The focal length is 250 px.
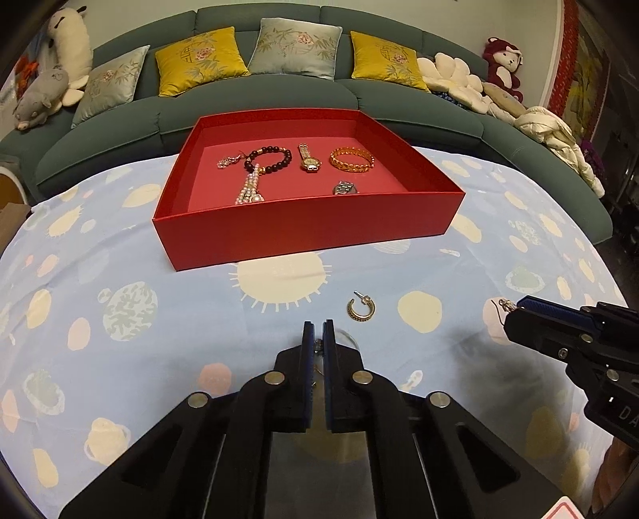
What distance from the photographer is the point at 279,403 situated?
71 mm

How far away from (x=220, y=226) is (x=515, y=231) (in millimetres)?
331

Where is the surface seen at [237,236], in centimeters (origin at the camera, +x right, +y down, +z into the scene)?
(-5.4, -2.1, 15.3)

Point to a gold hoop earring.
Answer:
(360, 309)

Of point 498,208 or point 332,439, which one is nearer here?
point 332,439

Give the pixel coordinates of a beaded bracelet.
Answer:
[267, 158]

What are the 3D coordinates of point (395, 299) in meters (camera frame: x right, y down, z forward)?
(0.051, 0.021, 0.165)

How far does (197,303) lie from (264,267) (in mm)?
53

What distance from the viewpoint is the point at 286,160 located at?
27.0 centimetres

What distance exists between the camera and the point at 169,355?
0.12 metres

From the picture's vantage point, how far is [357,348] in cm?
13.9

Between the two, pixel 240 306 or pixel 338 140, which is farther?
pixel 338 140

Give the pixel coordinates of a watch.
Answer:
[309, 161]

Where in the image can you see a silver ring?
(348, 337)

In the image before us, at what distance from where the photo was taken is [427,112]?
2.607 feet

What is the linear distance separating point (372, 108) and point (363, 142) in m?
0.58

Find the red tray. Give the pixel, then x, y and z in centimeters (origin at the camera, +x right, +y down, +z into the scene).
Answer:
[307,231], at (-0.9, -2.5, 16.8)

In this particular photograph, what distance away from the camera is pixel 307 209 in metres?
0.15

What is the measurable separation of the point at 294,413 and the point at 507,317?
0.11m

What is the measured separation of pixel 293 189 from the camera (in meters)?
0.24

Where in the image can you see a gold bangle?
[352, 159]

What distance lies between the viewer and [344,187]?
0.777 feet

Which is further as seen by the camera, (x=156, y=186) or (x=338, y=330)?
(x=156, y=186)
